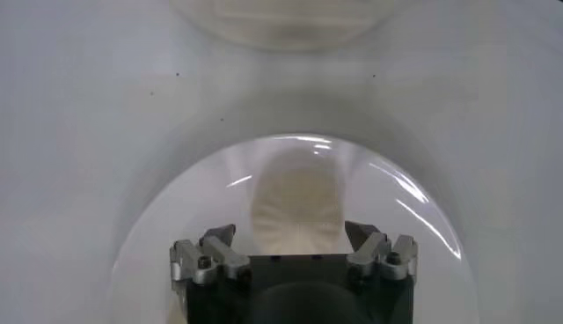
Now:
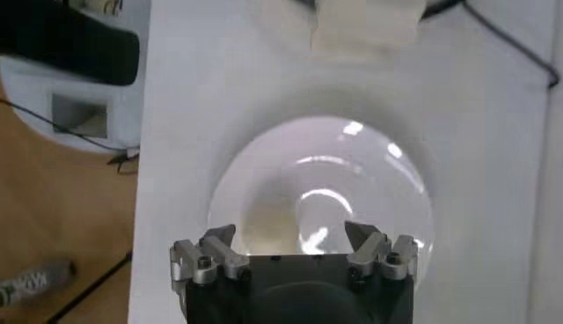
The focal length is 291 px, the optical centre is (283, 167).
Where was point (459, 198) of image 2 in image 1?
[498, 225]
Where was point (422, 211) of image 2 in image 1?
[448, 255]
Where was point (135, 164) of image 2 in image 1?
hidden
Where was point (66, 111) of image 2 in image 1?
out of view
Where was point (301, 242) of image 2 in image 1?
out of view
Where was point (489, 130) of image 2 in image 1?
[525, 120]
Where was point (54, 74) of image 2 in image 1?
out of view
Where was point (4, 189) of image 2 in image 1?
out of view
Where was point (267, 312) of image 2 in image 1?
on the gripper
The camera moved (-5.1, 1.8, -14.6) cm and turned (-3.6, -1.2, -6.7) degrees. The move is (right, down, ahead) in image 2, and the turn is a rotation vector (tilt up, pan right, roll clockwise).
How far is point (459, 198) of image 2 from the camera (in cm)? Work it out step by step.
Same point in image 1: (498, 225)
Lens distortion: small
Corrected for the turn = (498, 225) rotated by (3.6, 1.2, 6.7) degrees = (497, 232)
Disparity in x = 497 - 459 = 38 px
Pixels from centre = 497 - 283 = 214 px
Depth = (focal length · move right - pixels from centre · move ahead) / disparity = (291 · (-5.1) - 214 · (-14.6)) / 38 = (-1484.1 - (-3124.4)) / 38 = 1640.3 / 38 = 43.2 cm
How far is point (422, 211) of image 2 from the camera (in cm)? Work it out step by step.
Same point in image 1: (448, 255)
Lens distortion: small
Corrected for the turn = (448, 255) rotated by (3.6, 1.2, 6.7) degrees = (443, 255)
Disparity in y = 255 - 211 = 44 px
Pixels from centre = 255 - 167 = 88 px
Depth = (focal length · move down - pixels from centre · move ahead) / disparity = (291 · 1.8 - 88 · (-14.6)) / 44 = (523.8 - (-1284.8)) / 44 = 1808.6 / 44 = 41.1 cm
